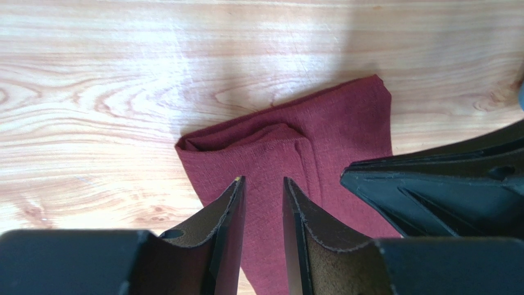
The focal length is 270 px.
Check the distance from my fingertips to the cloth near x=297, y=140. I need it in centimetres. Digits only.
5.9
